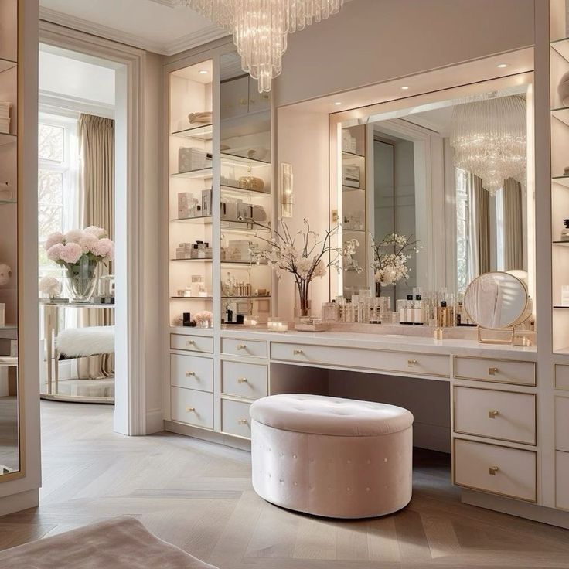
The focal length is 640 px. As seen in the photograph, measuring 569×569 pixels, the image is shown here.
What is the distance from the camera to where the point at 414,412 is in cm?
432

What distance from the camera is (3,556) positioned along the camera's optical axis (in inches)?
60.9

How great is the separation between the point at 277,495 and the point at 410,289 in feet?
5.57

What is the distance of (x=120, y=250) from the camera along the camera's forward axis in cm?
482

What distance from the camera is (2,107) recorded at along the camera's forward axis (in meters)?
3.27

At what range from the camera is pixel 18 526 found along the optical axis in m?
3.07

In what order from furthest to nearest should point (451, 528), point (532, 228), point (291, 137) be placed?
point (291, 137), point (532, 228), point (451, 528)

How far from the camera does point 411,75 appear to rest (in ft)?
12.1

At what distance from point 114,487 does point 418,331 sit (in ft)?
6.71

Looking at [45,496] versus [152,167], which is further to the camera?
[152,167]

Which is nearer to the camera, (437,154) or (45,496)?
(45,496)

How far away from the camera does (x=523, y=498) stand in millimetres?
3059

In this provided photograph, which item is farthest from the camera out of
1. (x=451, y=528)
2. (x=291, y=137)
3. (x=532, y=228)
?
(x=291, y=137)

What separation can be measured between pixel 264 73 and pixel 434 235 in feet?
5.66

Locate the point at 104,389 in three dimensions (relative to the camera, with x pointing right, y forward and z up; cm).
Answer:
(-178, 632, -104)

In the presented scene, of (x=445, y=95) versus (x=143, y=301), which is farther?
(x=143, y=301)

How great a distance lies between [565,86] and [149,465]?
125 inches

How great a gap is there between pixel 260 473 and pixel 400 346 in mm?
1014

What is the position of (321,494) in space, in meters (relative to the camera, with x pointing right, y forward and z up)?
(0.18, 3.10, -1.02)

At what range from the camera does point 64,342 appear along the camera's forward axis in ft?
20.4

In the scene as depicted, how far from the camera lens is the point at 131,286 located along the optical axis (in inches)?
187

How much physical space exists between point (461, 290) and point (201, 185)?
2.21 meters

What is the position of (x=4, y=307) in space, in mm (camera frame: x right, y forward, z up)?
(-1454, 3305, -118)
